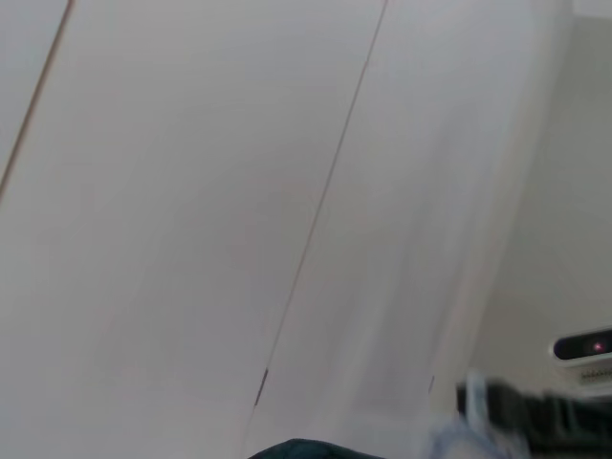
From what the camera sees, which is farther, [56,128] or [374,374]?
[374,374]

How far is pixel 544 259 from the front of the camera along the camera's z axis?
1.56 metres

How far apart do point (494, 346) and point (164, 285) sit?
1.28 meters

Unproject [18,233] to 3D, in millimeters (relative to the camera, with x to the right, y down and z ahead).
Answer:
(-171, 1, 358)

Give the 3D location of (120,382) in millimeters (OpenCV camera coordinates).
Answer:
(-141, 119, 463)

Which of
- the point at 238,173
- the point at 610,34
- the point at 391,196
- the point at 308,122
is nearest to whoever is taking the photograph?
the point at 238,173

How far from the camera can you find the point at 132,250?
0.44m

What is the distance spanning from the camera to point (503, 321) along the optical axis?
1.56 m

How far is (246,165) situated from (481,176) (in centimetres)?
80.5

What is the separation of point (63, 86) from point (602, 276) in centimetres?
146.2

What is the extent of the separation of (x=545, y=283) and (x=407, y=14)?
3.386ft

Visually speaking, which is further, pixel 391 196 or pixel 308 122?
pixel 391 196

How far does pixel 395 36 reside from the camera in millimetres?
728

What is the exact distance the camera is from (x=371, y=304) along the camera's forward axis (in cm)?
86.5

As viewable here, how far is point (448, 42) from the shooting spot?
2.878ft

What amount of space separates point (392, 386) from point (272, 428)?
396 millimetres

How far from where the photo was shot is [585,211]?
5.066 ft

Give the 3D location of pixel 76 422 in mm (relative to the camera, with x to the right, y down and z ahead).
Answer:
(-164, 140, 434)

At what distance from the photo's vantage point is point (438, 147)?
3.115ft

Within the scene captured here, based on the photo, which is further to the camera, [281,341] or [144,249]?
[281,341]

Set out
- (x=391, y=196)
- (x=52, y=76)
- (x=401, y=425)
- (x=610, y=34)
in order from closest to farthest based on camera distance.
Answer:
(x=52, y=76)
(x=391, y=196)
(x=401, y=425)
(x=610, y=34)

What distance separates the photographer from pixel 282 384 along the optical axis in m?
0.69

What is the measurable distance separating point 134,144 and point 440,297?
0.87 m
